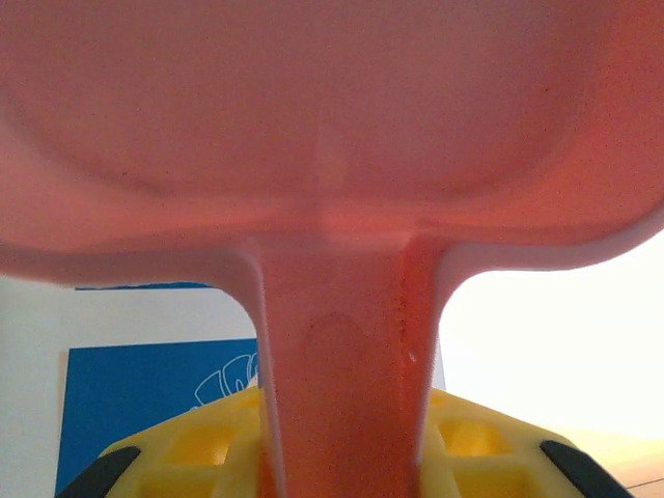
<question>For the spot at pixel 90,327 and the dustpan seen at 332,125, which is farther from the camera? Reply in plain English.</question>
<answer>The spot at pixel 90,327.</answer>
<question>Tell me the distance between the camera and the spot at pixel 299,445. Reply in plain English.</question>
<answer>Around 2.5in.</answer>
<question>Along the viewing direction, how far away is the spot at pixel 523,231? Reply in plain English.</question>
<answer>Estimated at 2.8in.</answer>
<question>Is the spot at pixel 448,169 farther from the camera than the spot at pixel 108,459, or is it the other way around? Reply in plain English.</question>
<answer>I'd go with the spot at pixel 448,169.</answer>
<question>Is the spot at pixel 604,194 more distant from the camera than 1in? Answer yes or no.</question>
<answer>Yes</answer>
<question>Could you estimate how far the spot at pixel 297,183 is from the camera? Reply in plain English.</question>
<answer>3.2in, roughly.</answer>
